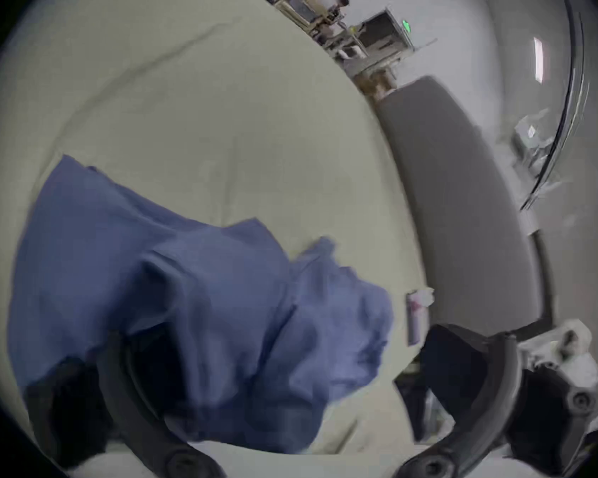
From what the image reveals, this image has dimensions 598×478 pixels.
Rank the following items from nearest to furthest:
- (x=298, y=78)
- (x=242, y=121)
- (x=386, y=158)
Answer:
1. (x=242, y=121)
2. (x=298, y=78)
3. (x=386, y=158)

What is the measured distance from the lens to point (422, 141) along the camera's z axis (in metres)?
0.829

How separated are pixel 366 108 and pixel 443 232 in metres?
0.735

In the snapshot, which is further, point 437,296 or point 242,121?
point 437,296

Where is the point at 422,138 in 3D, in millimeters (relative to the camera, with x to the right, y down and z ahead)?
(641, -519, 829)

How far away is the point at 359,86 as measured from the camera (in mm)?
4282

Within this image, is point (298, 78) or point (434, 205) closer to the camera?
point (298, 78)

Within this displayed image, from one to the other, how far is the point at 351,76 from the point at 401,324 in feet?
22.910

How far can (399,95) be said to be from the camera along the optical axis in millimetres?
967

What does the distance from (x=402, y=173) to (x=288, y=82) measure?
2.626 feet

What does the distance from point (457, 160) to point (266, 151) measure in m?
0.934

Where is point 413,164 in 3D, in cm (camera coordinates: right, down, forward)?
(57.4, -37.3, 85.3)

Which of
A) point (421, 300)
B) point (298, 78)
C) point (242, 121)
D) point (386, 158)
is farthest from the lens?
point (386, 158)

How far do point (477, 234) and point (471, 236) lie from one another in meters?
0.027

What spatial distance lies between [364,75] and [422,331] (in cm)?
625.3

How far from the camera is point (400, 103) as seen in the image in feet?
3.142

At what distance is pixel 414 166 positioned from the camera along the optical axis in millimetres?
850

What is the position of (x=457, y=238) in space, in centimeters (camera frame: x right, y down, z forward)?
(64.1, 0.5, 64.9)

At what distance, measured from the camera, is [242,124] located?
7.57 inches

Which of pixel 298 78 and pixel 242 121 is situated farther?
pixel 298 78

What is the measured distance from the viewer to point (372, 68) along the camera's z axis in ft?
13.901

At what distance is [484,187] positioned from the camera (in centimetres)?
58.4

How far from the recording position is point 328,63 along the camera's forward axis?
2.251ft
